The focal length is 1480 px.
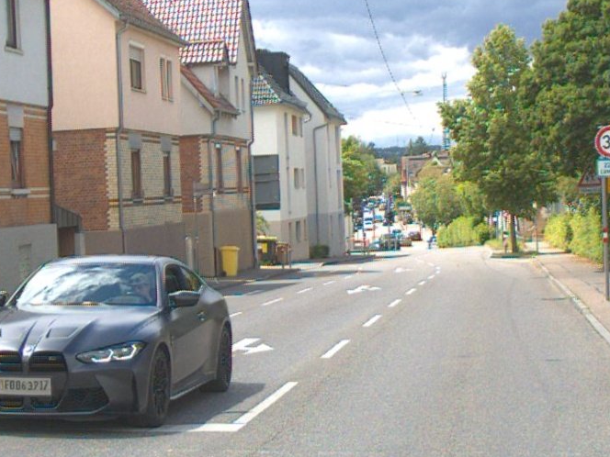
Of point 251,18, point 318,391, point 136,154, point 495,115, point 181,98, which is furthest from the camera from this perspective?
point 495,115

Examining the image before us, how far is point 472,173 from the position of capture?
75857 mm

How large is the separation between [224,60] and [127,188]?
15.8 meters

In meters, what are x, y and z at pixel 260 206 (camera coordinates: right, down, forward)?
(-1.94, -0.87, 63.58)

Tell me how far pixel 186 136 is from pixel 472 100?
2586 centimetres

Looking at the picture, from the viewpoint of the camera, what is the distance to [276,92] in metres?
76.9

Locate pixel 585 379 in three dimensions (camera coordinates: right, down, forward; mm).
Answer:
(2915, 1506, 15706)

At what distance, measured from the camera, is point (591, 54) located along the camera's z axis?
45.1 m

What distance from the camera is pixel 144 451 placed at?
11.3 metres

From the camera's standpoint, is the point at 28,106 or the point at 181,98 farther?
the point at 181,98

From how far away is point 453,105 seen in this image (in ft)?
254

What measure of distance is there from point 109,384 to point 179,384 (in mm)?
1278

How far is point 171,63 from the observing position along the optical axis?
48910 millimetres

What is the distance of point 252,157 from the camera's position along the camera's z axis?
6337cm

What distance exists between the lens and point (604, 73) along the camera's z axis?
44.4 m

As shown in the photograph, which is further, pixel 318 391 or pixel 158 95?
pixel 158 95

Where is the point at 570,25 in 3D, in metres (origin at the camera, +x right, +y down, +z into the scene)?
(8.12, -5.95, 46.30)

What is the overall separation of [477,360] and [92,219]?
81.5ft

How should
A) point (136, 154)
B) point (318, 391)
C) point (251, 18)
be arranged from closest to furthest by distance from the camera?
point (318, 391), point (136, 154), point (251, 18)

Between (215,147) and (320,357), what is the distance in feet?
123

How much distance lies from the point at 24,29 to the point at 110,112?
8.30 m

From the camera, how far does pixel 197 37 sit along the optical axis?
59.8 meters

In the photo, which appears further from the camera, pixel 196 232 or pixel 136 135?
pixel 196 232
